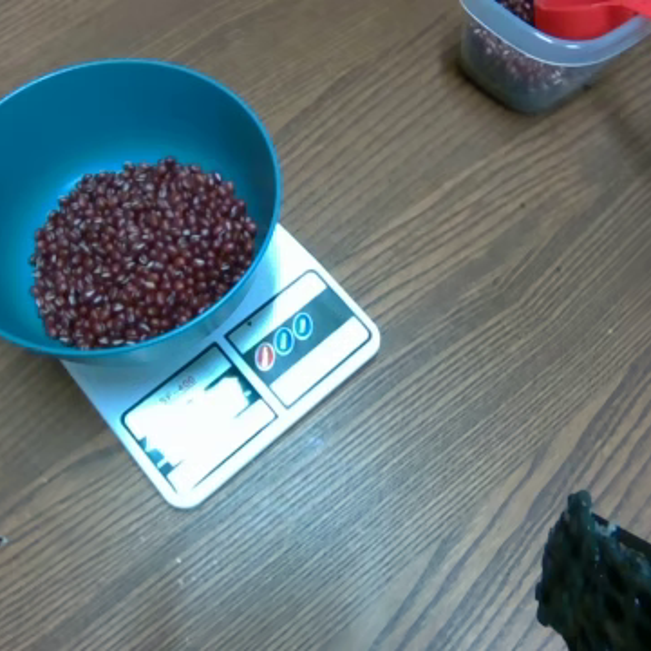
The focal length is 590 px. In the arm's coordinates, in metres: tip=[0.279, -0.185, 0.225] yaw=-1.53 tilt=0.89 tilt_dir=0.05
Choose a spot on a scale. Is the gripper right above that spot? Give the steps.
Scale: pixel (198, 409)
Spot straight below the gripper: (278, 576)
Gap right in the image ≈ -0.045 m
Gap up in the image ≈ 0.084 m
Image right, in the arm's axes = (cos(yaw), sin(yaw)) = (cos(-1.53), sin(-1.53)) = (0.041, -0.999)
Image up, in the arm's axes = (-sin(yaw), cos(yaw)) = (0.999, 0.041)
Move = gap right × image right + gap up × image up = -0.045 × (0.041, -0.999) + 0.084 × (0.999, 0.041) = (0.082, 0.048) m
Goal = tip + move = (0.279, -0.185) + (0.082, 0.048) = (0.361, -0.137) m
Distance to move = √(0.082² + 0.048²) = 0.095 m
Lined up (within 0.02 m)? 0.095 ≥ 0.02, so no
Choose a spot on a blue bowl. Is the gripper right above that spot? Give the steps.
Blue bowl: pixel (114, 111)
Spot straight below the gripper: (278, 576)
Gap right in the image ≈ -0.096 m
Gap up in the image ≈ 0.247 m
Image right, in the arm's axes = (cos(yaw), sin(yaw)) = (cos(-1.53), sin(-1.53)) = (0.041, -0.999)
Image up, in the arm's axes = (-sin(yaw), cos(yaw)) = (0.999, 0.041)
Move = gap right × image right + gap up × image up = -0.096 × (0.041, -0.999) + 0.247 × (0.999, 0.041) = (0.243, 0.106) m
Goal = tip + move = (0.279, -0.185) + (0.243, 0.106) = (0.522, -0.079) m
Distance to move = √(0.243² + 0.106²) = 0.265 m
Lined up (within 0.02 m)? 0.265 ≥ 0.02, so no
